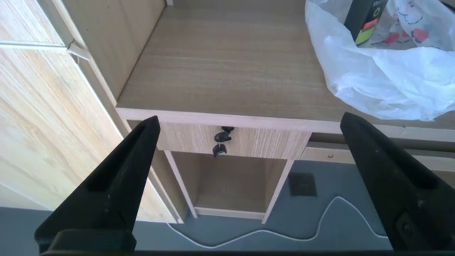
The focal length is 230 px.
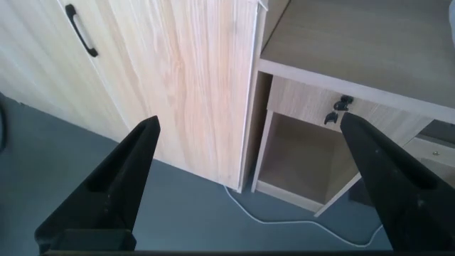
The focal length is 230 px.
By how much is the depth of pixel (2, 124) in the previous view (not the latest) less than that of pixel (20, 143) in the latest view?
78.0 centimetres

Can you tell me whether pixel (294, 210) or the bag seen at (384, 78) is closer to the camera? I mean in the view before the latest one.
the bag seen at (384, 78)

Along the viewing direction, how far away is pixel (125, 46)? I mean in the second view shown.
50.7 centimetres

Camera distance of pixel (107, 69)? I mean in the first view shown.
32.8 centimetres

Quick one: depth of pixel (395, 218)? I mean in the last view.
8.5 centimetres

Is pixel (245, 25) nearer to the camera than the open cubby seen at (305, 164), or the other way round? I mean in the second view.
pixel (245, 25)

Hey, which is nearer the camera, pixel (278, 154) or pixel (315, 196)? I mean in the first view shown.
pixel (278, 154)

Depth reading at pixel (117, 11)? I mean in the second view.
43.8 centimetres

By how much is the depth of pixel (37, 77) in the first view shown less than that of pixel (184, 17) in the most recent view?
9.3 centimetres

